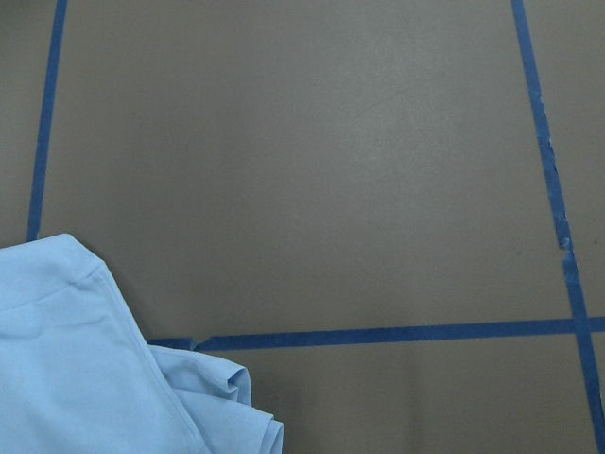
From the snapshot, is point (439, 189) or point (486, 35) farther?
point (486, 35)

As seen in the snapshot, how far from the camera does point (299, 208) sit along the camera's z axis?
33.3 centimetres

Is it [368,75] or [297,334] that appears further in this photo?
[368,75]

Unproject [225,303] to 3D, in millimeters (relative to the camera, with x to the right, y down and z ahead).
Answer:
(-57, 56, 316)

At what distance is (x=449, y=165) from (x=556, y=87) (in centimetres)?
11.1

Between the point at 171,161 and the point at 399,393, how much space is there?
0.243 metres

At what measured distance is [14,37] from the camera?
388 millimetres

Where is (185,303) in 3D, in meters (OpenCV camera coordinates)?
(-0.086, 0.056, 0.318)

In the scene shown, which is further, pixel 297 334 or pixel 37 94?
pixel 37 94

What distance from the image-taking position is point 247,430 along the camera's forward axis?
0.290m

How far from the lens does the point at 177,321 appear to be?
0.315 meters

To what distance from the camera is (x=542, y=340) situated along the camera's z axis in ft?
0.978

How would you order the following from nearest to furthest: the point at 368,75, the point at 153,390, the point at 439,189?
the point at 153,390
the point at 439,189
the point at 368,75

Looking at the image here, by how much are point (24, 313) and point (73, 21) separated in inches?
10.12

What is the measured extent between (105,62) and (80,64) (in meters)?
0.022

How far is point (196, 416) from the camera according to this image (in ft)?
0.961

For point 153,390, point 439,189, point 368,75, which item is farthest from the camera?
point 368,75

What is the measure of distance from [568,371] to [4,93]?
0.490 m

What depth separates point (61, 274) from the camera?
327 mm

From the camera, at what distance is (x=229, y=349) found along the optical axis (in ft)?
1.008

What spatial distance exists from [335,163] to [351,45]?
0.352ft

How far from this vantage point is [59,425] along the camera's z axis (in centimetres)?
29.8

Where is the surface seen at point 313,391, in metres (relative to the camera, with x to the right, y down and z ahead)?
(0.007, 0.113, 0.298)
